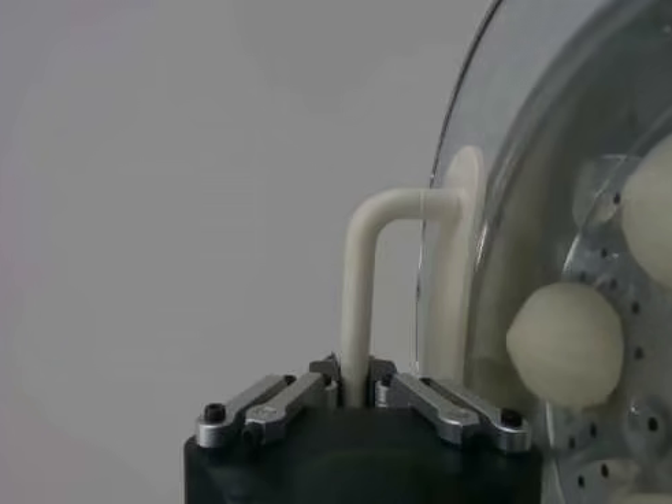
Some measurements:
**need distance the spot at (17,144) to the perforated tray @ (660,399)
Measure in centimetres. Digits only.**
60.4

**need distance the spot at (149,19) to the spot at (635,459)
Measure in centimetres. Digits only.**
56.2

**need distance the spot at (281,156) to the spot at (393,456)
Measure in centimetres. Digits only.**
40.6

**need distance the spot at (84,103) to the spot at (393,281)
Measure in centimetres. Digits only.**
39.4

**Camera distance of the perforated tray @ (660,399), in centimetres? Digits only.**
23.1

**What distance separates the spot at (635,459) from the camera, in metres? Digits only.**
0.242

